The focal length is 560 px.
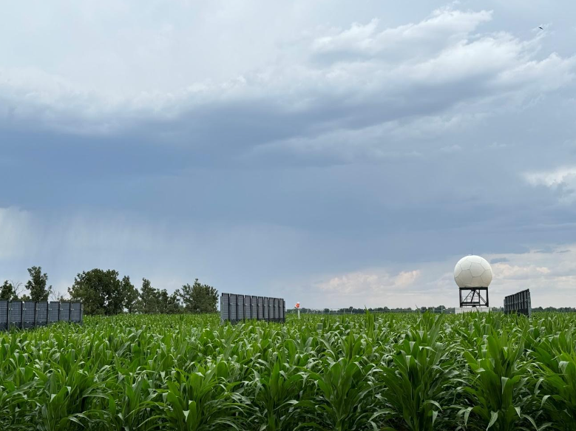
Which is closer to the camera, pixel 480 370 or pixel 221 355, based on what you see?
pixel 480 370

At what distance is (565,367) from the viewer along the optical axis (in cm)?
644

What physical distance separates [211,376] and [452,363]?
3.19 meters

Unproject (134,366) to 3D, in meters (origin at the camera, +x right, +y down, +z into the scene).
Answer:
(-2.21, 2.17, 8.09)

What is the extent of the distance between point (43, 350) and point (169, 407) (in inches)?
173

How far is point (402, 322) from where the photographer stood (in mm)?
13257

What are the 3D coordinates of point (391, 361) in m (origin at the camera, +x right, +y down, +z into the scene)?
(1.47, 2.07, 7.96)

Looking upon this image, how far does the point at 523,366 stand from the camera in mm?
7142

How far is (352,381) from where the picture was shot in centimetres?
691

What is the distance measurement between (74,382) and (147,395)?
3.16ft

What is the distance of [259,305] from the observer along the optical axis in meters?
38.3

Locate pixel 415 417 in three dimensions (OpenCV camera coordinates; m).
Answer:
(1.50, 2.38, 6.60)

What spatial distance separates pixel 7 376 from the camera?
8.31 m

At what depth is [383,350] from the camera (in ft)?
27.9

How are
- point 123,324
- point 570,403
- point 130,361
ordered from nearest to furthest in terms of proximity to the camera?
point 570,403, point 130,361, point 123,324

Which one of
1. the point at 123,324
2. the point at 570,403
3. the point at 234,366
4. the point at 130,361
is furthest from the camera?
the point at 123,324

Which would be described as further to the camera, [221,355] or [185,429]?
[221,355]

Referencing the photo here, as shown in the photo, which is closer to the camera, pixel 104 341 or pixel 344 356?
pixel 344 356

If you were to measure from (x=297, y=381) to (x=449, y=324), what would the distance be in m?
6.36

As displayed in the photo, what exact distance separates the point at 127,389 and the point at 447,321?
994 centimetres

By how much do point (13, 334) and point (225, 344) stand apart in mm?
5949

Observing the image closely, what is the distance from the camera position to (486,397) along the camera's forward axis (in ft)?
21.4

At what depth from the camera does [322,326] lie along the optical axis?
482 inches
